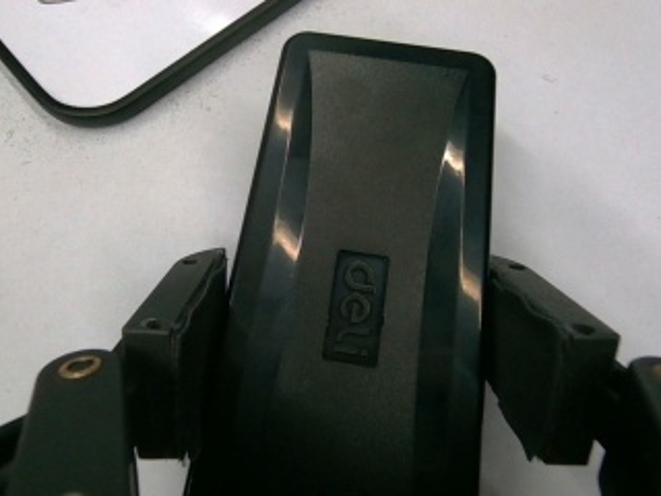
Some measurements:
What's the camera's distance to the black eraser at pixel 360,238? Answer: 3.2 in
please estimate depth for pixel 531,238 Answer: 4.8 in
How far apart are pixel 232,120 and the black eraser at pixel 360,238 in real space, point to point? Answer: 2.6 in
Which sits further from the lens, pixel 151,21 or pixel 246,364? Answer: pixel 151,21
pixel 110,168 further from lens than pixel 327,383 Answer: yes
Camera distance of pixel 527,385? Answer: 2.8 in
